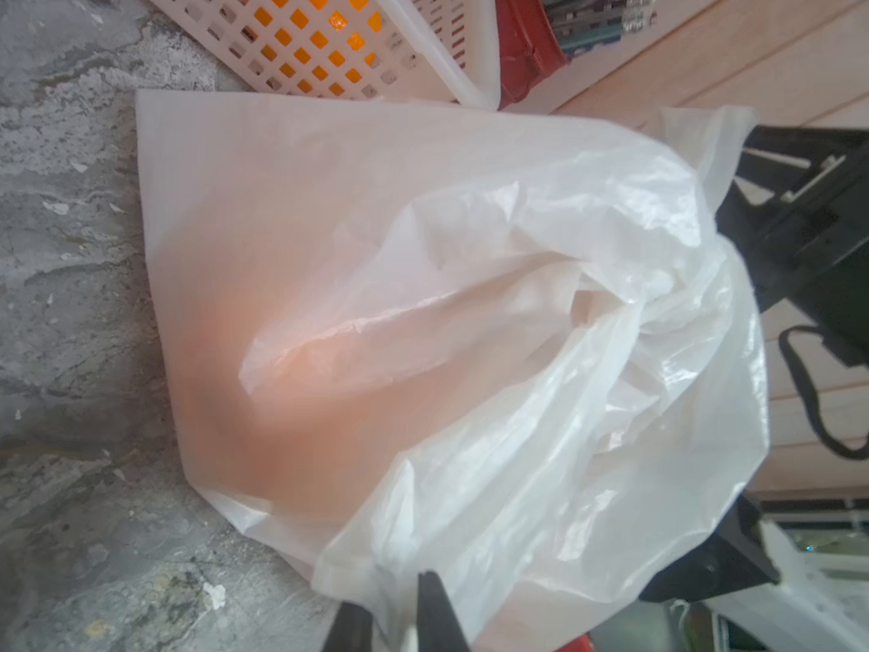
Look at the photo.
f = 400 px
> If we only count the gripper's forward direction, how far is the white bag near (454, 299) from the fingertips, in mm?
36
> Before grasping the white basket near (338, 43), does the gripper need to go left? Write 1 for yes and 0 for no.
1
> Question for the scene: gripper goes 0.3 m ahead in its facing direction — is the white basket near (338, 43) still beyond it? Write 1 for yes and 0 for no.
0
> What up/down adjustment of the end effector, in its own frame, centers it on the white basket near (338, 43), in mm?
123 up
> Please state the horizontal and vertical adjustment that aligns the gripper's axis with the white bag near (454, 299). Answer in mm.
14 right, 55 up
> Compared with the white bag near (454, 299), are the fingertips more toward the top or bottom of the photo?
bottom
